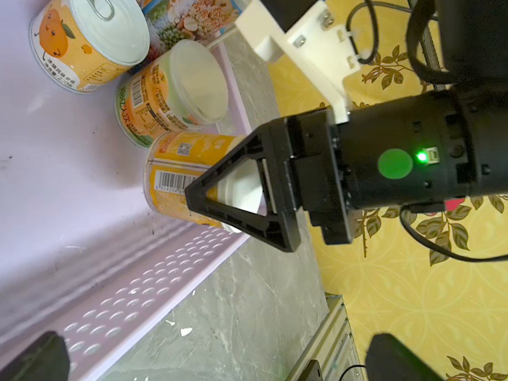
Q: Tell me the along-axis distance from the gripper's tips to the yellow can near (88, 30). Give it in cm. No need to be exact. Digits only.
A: 19
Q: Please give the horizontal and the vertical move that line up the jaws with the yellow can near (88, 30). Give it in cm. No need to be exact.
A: left: 9; up: 7
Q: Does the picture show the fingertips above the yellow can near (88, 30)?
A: no
